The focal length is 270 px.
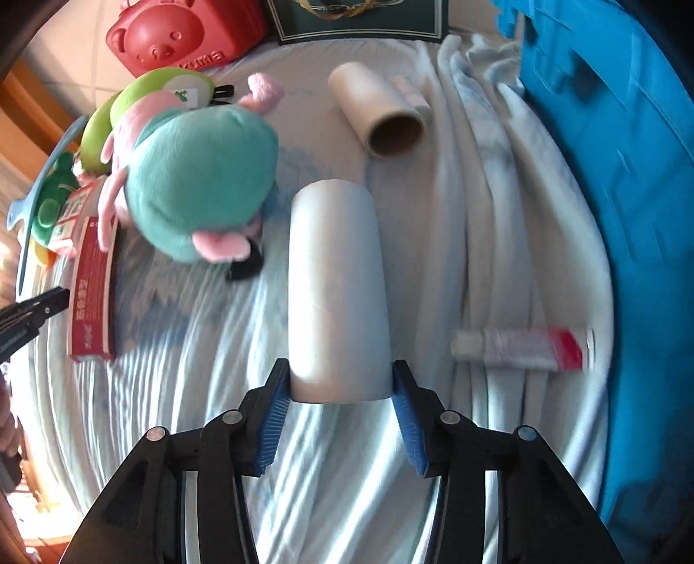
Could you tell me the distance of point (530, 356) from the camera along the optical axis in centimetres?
10.8

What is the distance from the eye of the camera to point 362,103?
0.148m

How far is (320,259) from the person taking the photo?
0.359 ft

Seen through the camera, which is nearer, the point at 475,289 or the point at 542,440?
the point at 542,440

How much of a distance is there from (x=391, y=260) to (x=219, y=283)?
0.108 m

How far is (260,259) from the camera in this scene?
0.158 meters

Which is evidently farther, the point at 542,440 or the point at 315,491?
the point at 315,491

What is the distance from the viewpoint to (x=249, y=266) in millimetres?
156

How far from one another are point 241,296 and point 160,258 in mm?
94

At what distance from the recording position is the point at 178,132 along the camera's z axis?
0.102 meters

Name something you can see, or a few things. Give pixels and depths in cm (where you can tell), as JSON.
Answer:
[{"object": "pale striped cloth", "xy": [347, 477], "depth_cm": 11.3}, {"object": "dark gift bag", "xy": [359, 22]}, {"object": "small pink-and-white squeeze tube", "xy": [520, 347], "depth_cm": 11.1}, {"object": "red bear case", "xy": [181, 35]}, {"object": "blue crate", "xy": [607, 173]}]

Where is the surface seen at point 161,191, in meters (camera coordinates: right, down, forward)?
(-0.092, -0.053, 0.106)

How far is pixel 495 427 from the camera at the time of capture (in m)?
0.102

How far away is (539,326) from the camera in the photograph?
0.112m

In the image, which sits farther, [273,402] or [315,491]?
[315,491]

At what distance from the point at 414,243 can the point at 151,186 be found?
0.480 feet

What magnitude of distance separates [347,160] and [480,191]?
0.094 metres

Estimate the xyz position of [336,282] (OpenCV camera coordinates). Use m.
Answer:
(-0.002, -0.006, 0.106)
